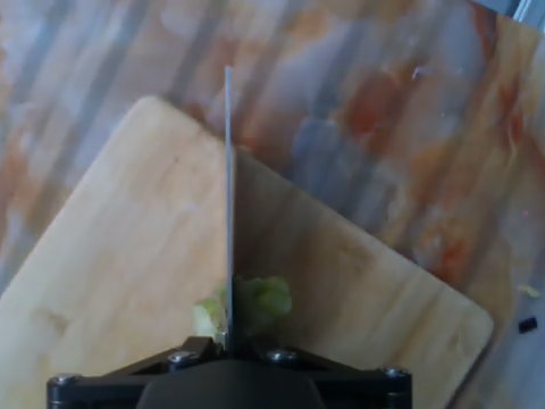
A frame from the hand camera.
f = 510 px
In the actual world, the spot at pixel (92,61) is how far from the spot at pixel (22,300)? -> 0.138 m
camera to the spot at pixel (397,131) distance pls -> 0.305 m
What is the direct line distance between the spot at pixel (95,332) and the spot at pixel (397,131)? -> 0.204 m
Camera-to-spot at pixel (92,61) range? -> 0.287 m
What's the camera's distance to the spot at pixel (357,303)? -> 0.287 m
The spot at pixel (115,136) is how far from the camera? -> 0.272 m
